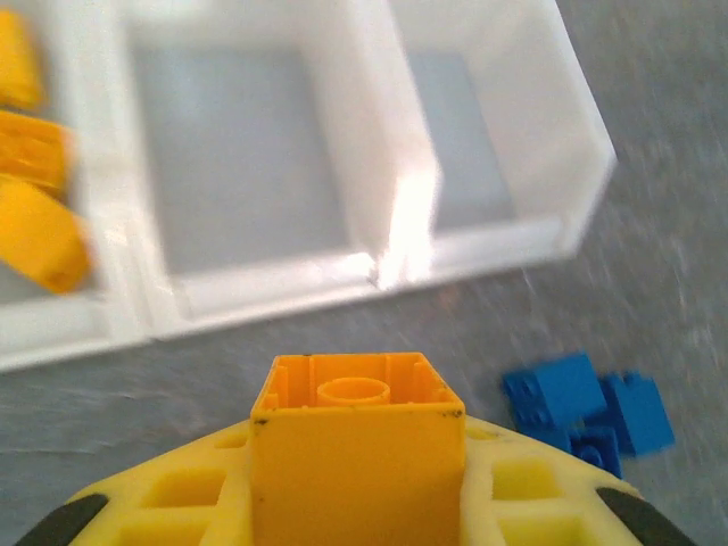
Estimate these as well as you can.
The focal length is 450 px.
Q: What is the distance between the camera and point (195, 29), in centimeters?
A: 25.0 cm
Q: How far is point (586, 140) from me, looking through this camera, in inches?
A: 9.5 in
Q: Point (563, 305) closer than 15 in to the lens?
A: yep
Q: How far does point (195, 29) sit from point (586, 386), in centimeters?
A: 29.8 cm
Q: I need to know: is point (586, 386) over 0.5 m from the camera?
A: nope
